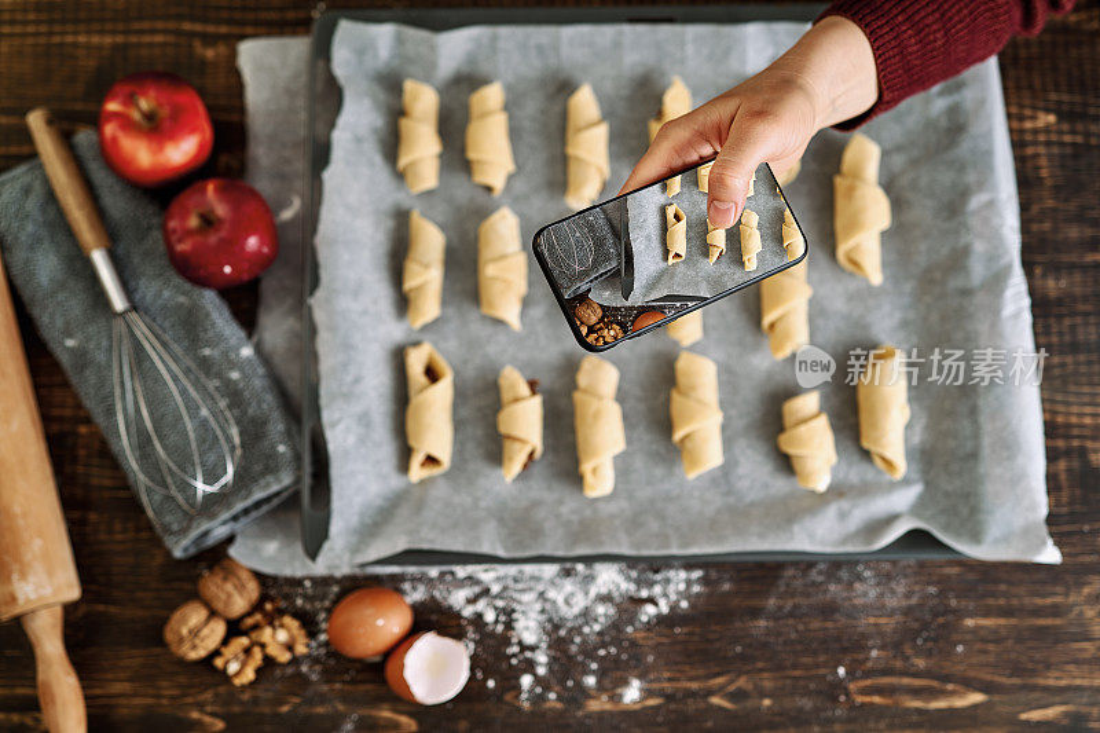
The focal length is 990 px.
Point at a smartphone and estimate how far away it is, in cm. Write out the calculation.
Pixel: (659, 255)
Edge pixels: (552, 288), (794, 216)
Size in the image = √((794 − 552)² + (288 − 216)²) = 252 px
Actual size ≈ 12.9 cm
Distance = focal length × actual size / size in the image = 990 × 12.9 / 252 = 50.7 cm
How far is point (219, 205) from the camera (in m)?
0.641
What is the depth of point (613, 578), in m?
0.675
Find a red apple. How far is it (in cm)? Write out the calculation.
Pixel: (154, 128)
Edge pixels: (101, 107), (209, 149)
Size in the image = √((209 − 101)² + (149 − 107)²) = 116 px
Actual size ≈ 7.7 cm
Distance = focal length × actual size / size in the image = 990 × 7.7 / 116 = 65.7 cm
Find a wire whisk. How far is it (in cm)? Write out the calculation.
Pixel: (146, 365)
Edge pixels: (39, 109), (204, 501)
Size in the image = √((204 − 39)² + (501 − 109)²) = 425 px
Actual size ≈ 28.8 cm
Distance = focal length × actual size / size in the image = 990 × 28.8 / 425 = 67.1 cm
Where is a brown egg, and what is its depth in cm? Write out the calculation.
Pixel: (369, 622)
Edge pixels: (329, 640), (409, 607)
Size in the image = √((409 − 329)² + (640 − 607)²) = 87 px
Actual size ≈ 5.6 cm
Distance = focal length × actual size / size in the image = 990 × 5.6 / 87 = 63.7 cm
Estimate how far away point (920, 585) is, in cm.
67.1
